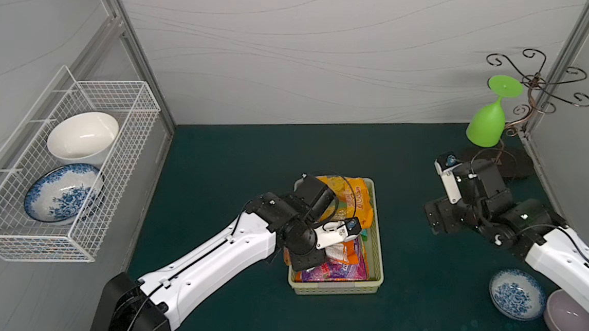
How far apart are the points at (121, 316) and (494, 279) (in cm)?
75.2
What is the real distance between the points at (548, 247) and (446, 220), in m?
0.220
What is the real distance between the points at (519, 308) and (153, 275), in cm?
78.1
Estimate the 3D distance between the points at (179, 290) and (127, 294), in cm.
5.5
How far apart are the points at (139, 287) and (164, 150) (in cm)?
87.0
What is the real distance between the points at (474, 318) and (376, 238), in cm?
27.8
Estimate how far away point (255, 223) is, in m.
0.546
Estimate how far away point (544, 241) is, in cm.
50.9
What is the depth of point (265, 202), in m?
0.582
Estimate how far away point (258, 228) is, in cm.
54.1
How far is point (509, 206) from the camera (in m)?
0.593
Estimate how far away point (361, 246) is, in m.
0.930
